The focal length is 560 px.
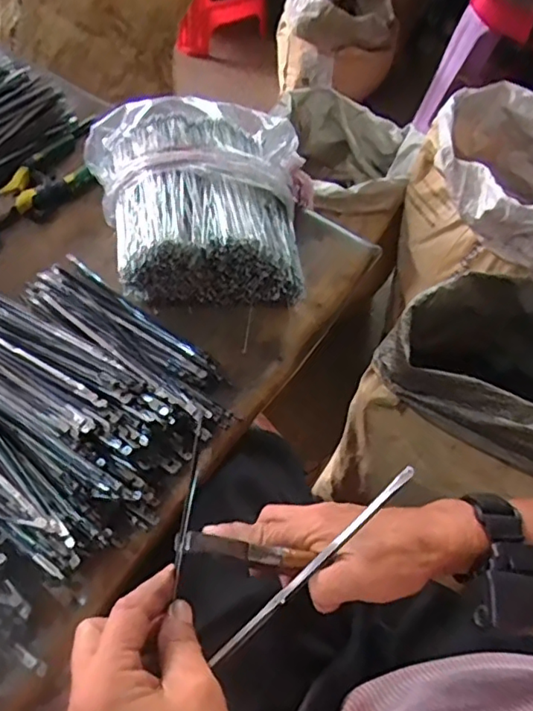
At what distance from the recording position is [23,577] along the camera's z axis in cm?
39.2

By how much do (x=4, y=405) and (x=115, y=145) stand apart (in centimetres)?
28.8

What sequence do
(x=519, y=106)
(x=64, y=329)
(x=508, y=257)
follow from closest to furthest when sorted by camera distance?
(x=64, y=329)
(x=508, y=257)
(x=519, y=106)

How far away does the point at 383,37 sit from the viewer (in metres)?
1.72

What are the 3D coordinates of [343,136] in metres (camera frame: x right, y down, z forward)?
(0.159, -0.451, 1.166)

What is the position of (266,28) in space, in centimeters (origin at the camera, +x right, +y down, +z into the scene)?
(0.1, -121.9, 210.6)

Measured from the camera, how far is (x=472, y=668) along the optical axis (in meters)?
0.40

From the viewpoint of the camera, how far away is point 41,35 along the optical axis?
1037mm

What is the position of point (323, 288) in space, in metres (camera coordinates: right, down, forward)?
(0.058, -0.068, 0.577)

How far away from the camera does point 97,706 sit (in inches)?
9.51

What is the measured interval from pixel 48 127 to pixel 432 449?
58.0cm

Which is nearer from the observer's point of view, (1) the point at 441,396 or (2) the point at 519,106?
(1) the point at 441,396

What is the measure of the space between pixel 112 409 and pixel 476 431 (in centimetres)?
39.1

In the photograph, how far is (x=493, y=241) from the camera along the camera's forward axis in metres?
0.78

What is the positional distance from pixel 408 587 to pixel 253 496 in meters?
0.17

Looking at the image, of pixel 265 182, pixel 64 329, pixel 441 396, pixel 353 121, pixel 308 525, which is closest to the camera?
pixel 308 525

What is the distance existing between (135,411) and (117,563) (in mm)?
112

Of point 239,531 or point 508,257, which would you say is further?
point 508,257

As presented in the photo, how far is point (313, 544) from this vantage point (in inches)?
14.08

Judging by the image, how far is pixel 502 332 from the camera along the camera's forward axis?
82.1 centimetres

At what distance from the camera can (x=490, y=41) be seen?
1.56 metres

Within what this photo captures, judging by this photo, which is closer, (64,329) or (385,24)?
(64,329)

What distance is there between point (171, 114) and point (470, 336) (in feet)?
1.57
